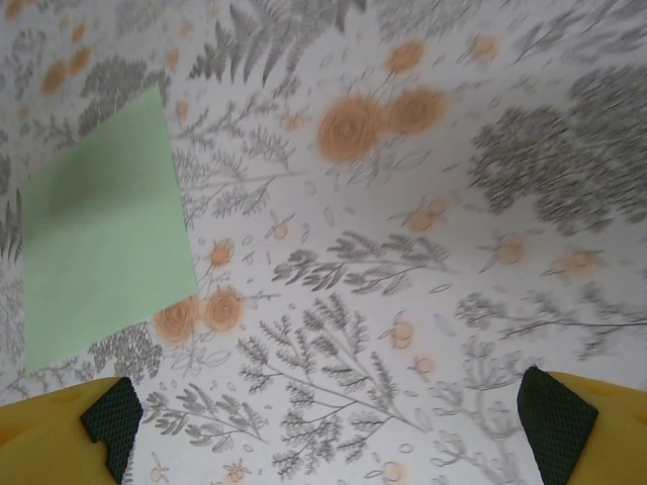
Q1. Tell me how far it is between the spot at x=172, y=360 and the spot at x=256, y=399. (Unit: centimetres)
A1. Approx. 7.3 centimetres

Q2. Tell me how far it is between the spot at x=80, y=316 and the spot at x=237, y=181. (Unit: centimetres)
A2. Approx. 17.8 centimetres

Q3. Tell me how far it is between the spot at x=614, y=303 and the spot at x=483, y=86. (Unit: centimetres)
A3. Approx. 12.9 centimetres

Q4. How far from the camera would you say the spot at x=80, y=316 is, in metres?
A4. Approx. 0.320 metres

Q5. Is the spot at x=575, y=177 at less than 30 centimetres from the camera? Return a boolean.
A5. True

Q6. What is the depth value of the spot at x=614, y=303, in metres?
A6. Approx. 0.173 metres

